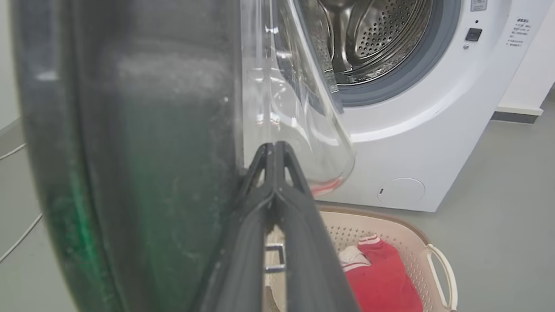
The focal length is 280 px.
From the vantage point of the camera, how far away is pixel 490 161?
970 millimetres

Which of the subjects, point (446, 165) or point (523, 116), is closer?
point (446, 165)

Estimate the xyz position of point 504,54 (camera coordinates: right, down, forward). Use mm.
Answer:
(403, -180, 462)

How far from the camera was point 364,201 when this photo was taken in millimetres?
741

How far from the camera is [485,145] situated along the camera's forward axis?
3.374 ft

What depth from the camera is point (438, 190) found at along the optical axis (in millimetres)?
688

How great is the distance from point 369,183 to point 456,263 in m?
0.276

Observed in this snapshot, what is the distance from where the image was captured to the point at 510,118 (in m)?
1.168

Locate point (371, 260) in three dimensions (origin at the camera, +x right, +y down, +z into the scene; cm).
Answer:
(19.2, 21.4, 58.3)

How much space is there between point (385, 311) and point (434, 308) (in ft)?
0.263

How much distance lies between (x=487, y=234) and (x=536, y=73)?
776mm

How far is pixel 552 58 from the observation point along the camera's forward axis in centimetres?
99.2

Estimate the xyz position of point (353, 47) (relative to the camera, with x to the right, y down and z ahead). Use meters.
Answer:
(0.243, -0.350, 0.865)

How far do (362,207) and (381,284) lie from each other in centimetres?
27.6

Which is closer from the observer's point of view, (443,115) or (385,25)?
(443,115)

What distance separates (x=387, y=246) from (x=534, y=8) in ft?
1.634

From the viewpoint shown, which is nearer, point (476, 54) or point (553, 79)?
point (476, 54)

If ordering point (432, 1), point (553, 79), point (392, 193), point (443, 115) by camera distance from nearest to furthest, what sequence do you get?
point (432, 1) < point (443, 115) < point (392, 193) < point (553, 79)

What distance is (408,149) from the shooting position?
0.615 meters

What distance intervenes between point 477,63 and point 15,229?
3.610 feet

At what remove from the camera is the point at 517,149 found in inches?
40.27

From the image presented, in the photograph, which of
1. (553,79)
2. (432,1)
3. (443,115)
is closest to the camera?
(432,1)

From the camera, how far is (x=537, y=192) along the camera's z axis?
2.808 feet
